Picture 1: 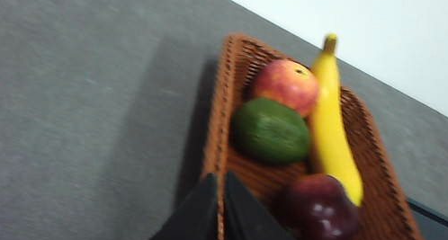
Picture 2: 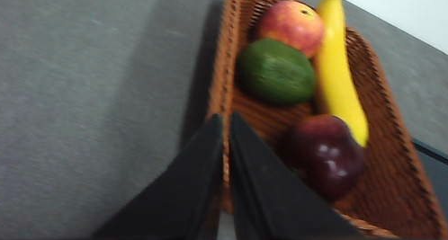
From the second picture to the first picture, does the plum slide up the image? no
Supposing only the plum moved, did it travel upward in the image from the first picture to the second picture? yes
